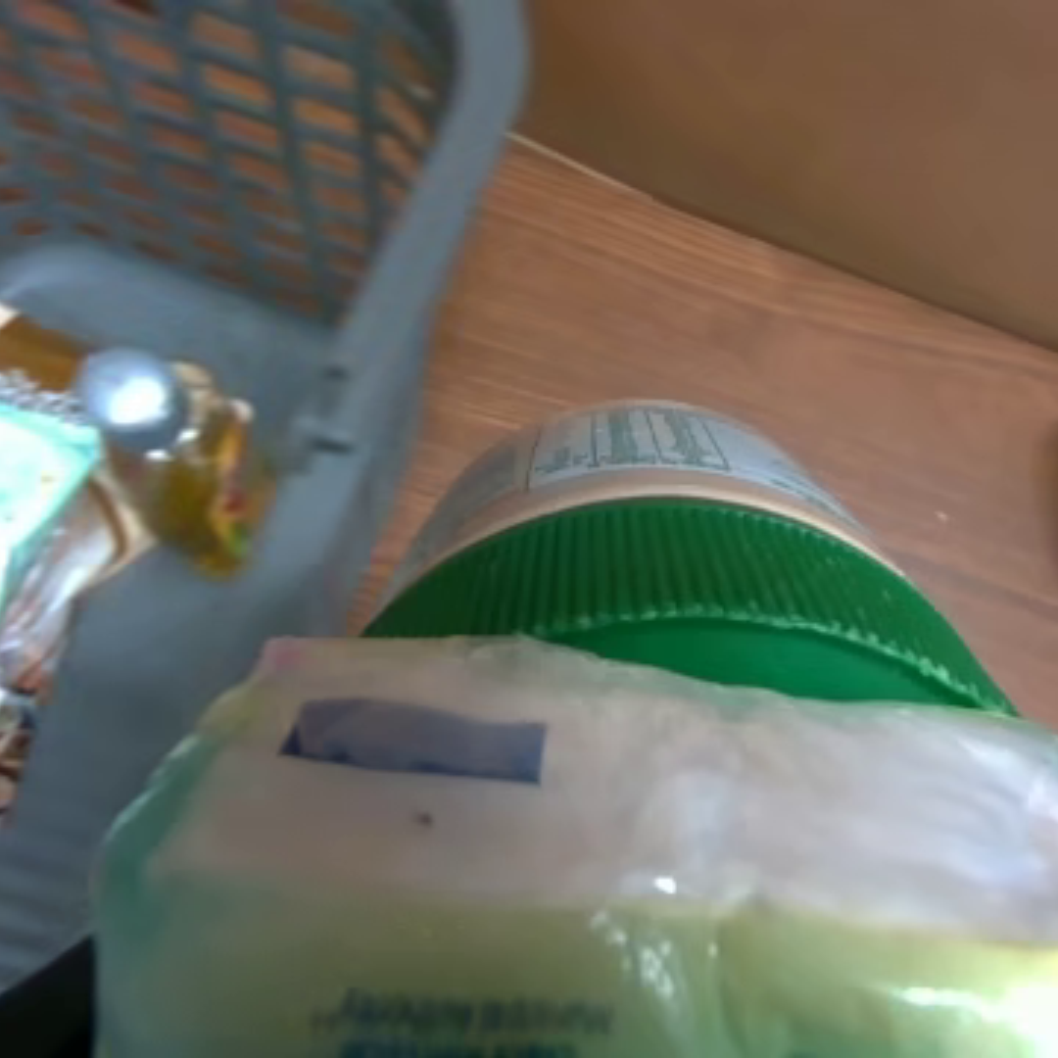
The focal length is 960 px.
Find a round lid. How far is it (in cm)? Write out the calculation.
Pixel: (133, 395)
Endpoints: (133, 351), (133, 448)
Span in pixels = 448 - 351 = 97 px
Real span: about 3.1 cm
Distance from the camera = focal length * real span / span in pixels = 960 * 3.1 / 97 = 30.7 cm
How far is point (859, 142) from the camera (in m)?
0.514
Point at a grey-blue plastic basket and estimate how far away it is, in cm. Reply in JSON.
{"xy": [186, 166], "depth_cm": 39.8}
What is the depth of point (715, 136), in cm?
54.7
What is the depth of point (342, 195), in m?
0.387
